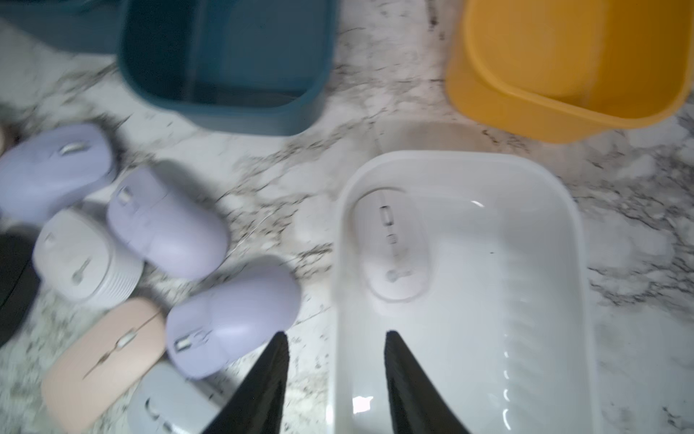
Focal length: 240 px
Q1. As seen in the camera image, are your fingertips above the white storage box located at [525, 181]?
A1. no

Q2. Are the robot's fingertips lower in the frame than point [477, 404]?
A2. no

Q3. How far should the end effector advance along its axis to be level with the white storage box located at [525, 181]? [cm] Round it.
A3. 11 centimeters

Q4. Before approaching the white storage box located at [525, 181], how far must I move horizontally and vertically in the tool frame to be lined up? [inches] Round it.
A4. right by 5 inches and up by 1 inch

